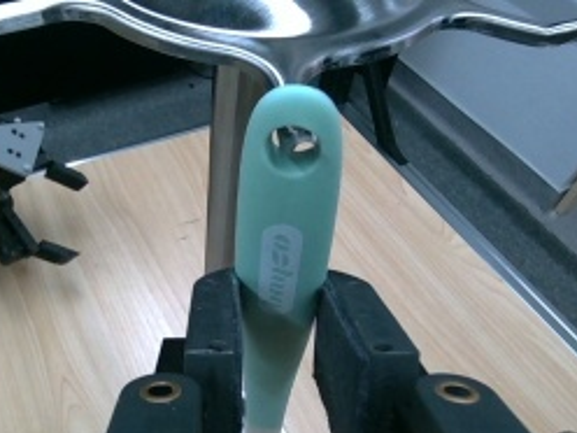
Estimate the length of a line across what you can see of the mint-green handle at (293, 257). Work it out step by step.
True size ≈ 1.7 cm
Endpoints: (236, 251), (326, 261)
Size in pixels = sqrt((326 - 236)^2 + (261 - 251)^2) = 91 px
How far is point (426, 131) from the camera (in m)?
1.720
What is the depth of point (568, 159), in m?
1.401
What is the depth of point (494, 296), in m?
0.549
